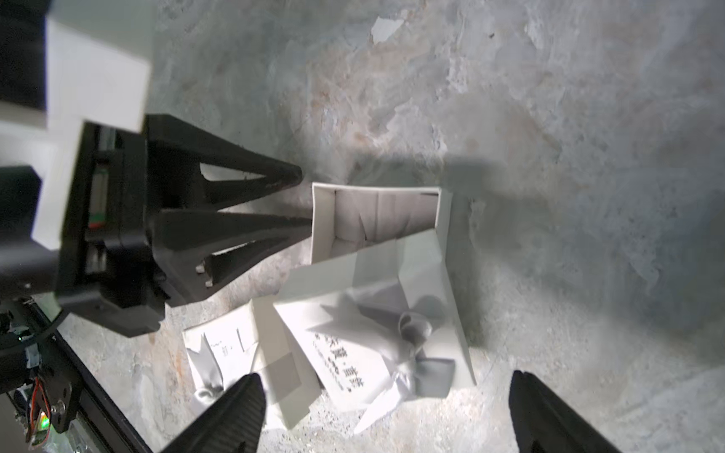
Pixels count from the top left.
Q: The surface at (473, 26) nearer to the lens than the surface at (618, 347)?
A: No
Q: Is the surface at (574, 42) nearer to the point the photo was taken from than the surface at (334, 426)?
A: Yes
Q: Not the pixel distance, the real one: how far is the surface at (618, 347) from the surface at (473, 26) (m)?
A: 0.170 m
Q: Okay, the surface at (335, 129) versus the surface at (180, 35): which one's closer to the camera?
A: The surface at (335, 129)
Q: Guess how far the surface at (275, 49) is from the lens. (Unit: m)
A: 0.214 m
